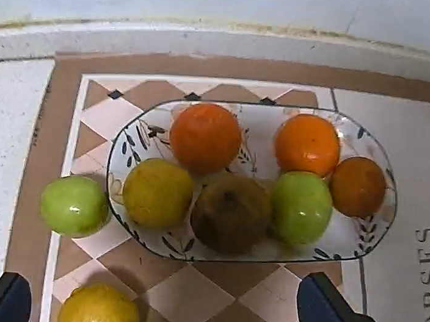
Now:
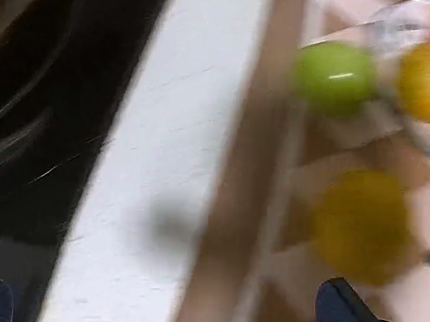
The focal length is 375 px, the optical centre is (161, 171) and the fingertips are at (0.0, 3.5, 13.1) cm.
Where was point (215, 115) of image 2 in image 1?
out of view
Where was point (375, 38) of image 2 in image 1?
[116, 156]
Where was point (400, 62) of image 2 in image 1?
[124, 185]
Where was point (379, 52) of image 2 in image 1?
[117, 172]
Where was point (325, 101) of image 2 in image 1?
[67, 228]
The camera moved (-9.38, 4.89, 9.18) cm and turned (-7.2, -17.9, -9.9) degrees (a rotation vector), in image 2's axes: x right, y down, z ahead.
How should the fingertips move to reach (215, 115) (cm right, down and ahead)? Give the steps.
Match in image 1: out of view, so can't triangulate
Estimated depth ≈ 27.1 cm
Right of the camera = (x - centre x) * depth / focal length = (215 - 161) * 27.1 / 375 = 3.9 cm
Down from the camera = (y - centre y) * depth / focal length = (115 - 171) * 27.1 / 375 = -4.0 cm
From the fingertips = (right, down, depth) - fingertips = (3.9, -4.0, 27.1) - (0.0, 3.5, 13.1) = (3.9, -7.5, 14.0) cm
Between the fingers? no
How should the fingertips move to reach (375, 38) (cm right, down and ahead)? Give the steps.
Match in image 1: (116, 156)
Lens distortion: too large to triangulate
Estimated depth ≈ 23.5 cm
Right of the camera ≈ 16.1 cm
Down from the camera ≈ -10.0 cm
From the fingertips = (right, down, depth) - fingertips = (16.1, -10.0, 23.5) - (0.0, 3.5, 13.1) = (16.1, -13.5, 10.4) cm
Between the fingers? no
